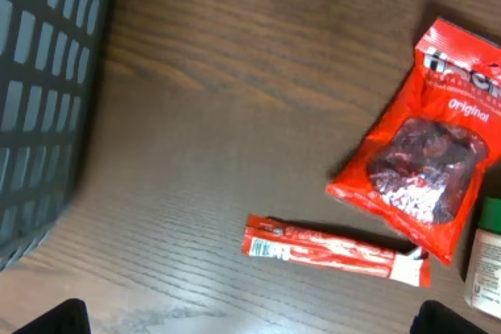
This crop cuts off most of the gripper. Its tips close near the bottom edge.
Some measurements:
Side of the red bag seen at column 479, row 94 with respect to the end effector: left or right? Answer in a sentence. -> Relative to my fingers, the red bag seen at column 479, row 94 is on my right.
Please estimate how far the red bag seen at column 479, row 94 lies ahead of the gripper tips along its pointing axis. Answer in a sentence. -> The approach-axis offset between the TCP and the red bag seen at column 479, row 94 is 23.6 centimeters.
